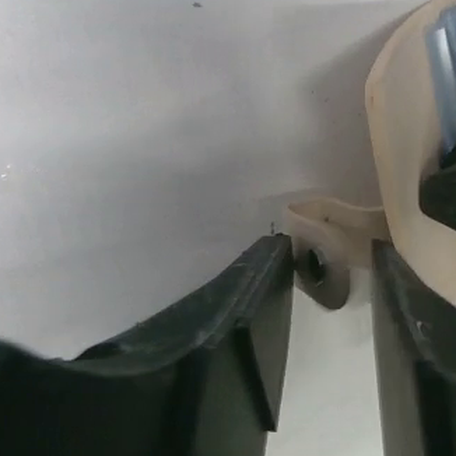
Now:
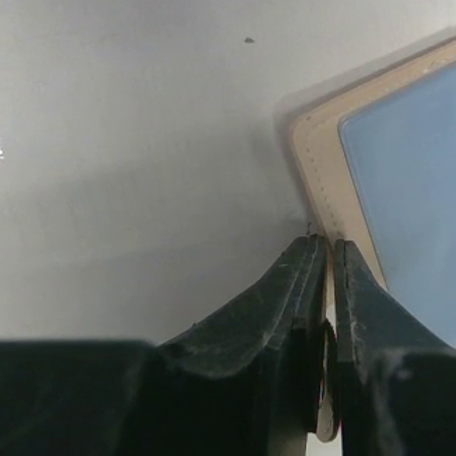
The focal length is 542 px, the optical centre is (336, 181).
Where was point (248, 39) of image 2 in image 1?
[196, 4]
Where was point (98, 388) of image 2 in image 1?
on the gripper
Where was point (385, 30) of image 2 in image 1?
[324, 4]
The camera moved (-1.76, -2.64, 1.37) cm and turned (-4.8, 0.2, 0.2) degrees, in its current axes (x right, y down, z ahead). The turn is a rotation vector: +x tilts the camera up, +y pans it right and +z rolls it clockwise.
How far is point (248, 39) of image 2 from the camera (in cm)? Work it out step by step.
In image 1: (196, 4)
Lens distortion: small
Corrected for the turn = (196, 4) rotated by (4.8, -0.2, -0.2) degrees = (189, -47)
Shift in y = -47 - 39 = -86 px
Pixels from centre = -47 - 181 = -228 px
Depth = (focal length * move down - pixels from centre * move ahead) / shift = (542 * (-2.64) - (-228) * 1.37) / (-86) = (-1430.88 - (-312.36)) / (-86) = -1118.52 / (-86) = 13.0 cm
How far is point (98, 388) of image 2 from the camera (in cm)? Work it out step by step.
In image 1: it moves with the camera, so can't triangulate
Depth by eye: about 3.0 cm
